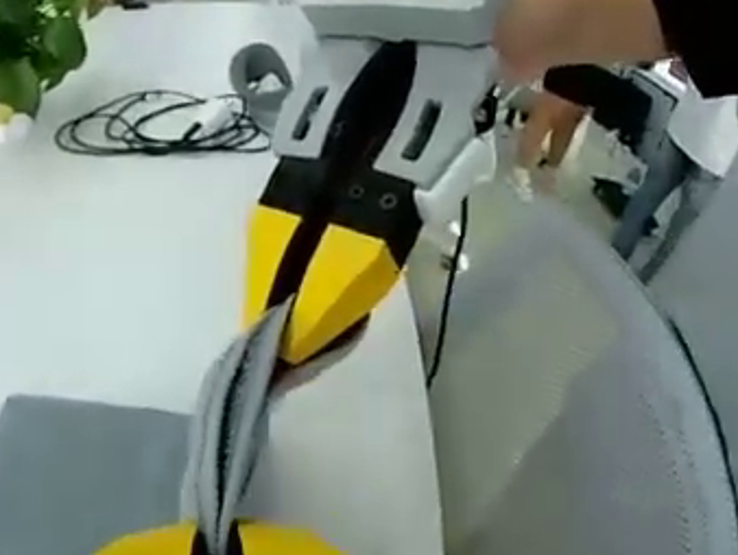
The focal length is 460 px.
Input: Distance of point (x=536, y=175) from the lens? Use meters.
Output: That's 2.69 m.
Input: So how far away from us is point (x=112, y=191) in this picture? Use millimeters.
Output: The camera is 482 mm from point (x=112, y=191).
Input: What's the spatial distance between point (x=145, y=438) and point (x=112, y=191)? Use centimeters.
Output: Just about 33 cm.
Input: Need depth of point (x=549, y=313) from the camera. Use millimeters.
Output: 341 mm from the camera.
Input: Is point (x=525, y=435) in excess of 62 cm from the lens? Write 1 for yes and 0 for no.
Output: 0
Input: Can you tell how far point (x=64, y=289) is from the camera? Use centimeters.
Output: Point (x=64, y=289) sits about 36 cm away.
